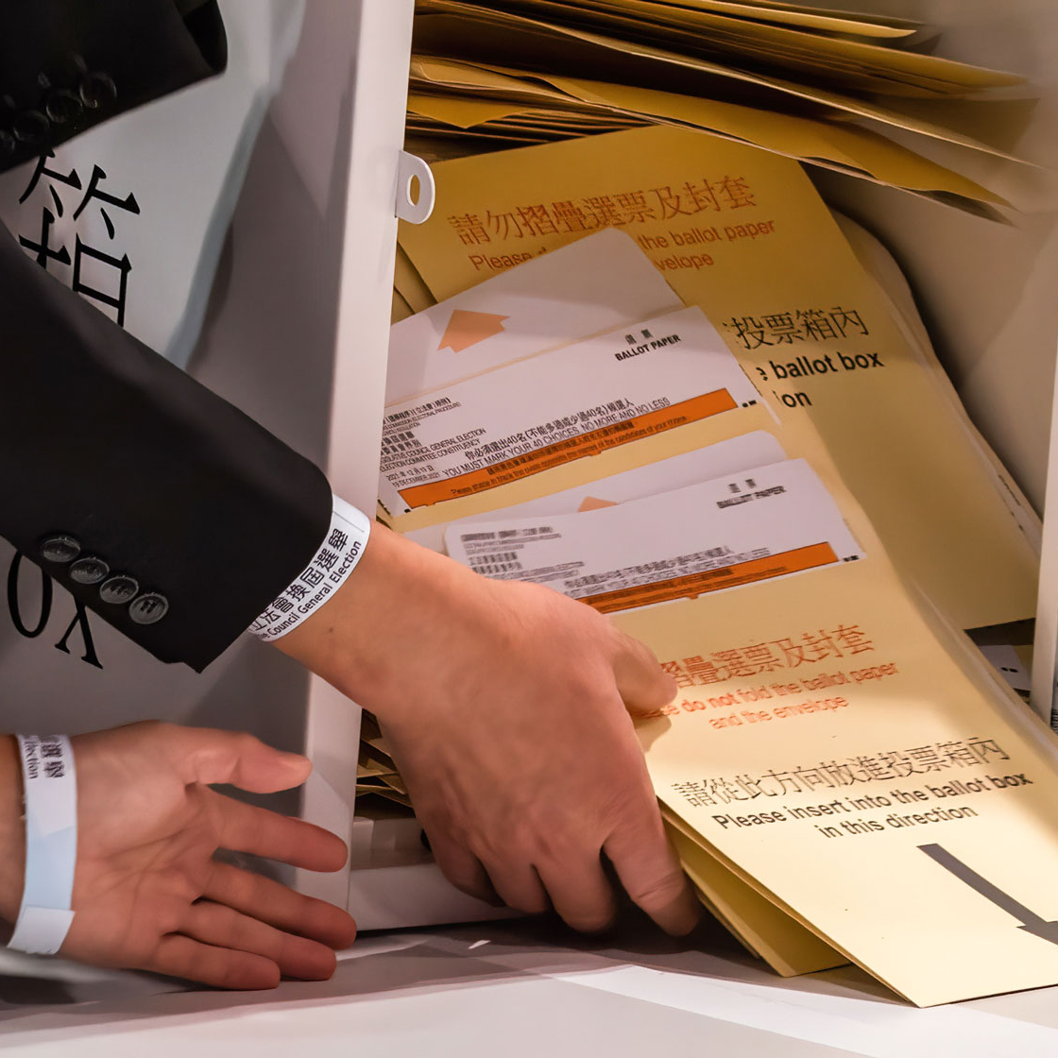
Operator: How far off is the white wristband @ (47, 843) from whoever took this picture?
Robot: 56.9 centimeters
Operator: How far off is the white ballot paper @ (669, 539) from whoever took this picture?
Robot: 74.7 centimeters
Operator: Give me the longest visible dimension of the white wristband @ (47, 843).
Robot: 6.9 centimeters
